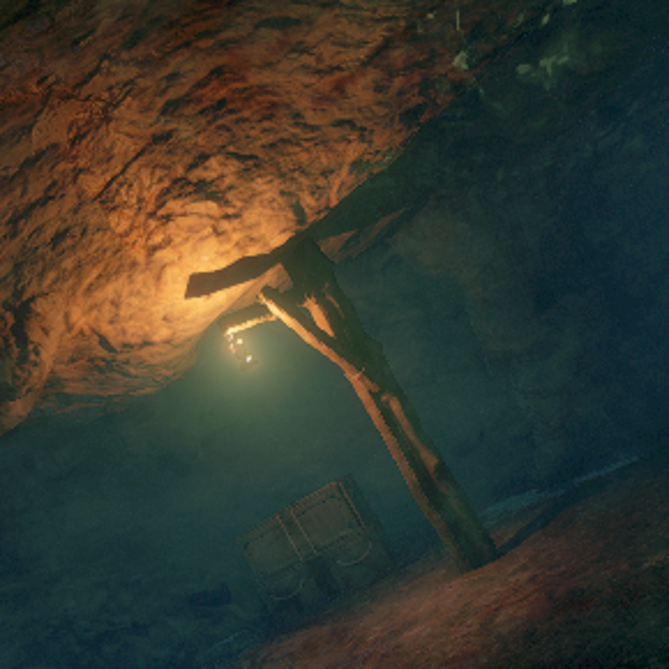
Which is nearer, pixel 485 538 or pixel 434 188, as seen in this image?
pixel 485 538

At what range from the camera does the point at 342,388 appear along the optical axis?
15898 millimetres

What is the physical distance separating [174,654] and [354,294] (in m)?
8.00

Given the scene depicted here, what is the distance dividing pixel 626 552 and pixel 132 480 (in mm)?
11324

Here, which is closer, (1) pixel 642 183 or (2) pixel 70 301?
(2) pixel 70 301

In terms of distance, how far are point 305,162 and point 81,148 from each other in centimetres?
244

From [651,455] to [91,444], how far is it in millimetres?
9941

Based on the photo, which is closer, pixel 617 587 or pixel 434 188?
pixel 617 587

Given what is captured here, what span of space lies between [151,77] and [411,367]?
9642 mm

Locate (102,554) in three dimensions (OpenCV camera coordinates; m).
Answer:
(-5.12, 4.86, 15.29)

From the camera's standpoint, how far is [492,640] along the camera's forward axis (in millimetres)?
6324

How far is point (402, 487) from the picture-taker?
50.8 feet

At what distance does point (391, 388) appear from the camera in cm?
947

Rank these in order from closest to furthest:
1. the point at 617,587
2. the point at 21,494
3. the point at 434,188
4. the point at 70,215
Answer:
the point at 617,587 → the point at 70,215 → the point at 434,188 → the point at 21,494

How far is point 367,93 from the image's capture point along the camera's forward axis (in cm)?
733

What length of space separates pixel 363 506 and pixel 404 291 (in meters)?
4.10

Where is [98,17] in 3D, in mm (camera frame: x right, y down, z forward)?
(-1543, -1999, 4946)

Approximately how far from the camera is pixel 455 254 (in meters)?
12.8

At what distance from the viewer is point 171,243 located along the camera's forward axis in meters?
8.20

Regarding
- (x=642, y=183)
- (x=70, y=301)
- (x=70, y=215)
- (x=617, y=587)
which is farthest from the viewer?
(x=642, y=183)

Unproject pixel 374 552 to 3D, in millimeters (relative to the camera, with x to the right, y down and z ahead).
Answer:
(641, 3608, 11881)

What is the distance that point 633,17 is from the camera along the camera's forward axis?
32.9 ft

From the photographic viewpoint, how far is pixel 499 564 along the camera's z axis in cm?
862
